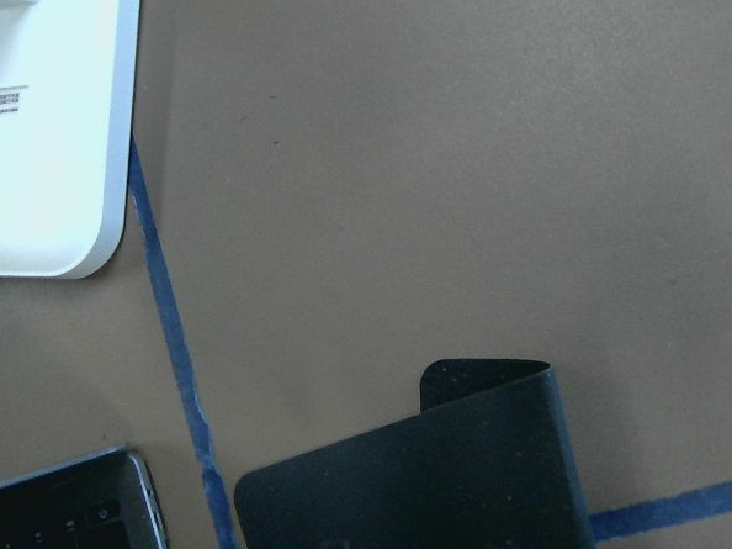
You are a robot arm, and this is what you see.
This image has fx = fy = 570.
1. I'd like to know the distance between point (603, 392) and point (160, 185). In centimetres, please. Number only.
21.3
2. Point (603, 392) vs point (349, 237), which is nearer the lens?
point (603, 392)
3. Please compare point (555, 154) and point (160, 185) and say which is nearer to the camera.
point (555, 154)
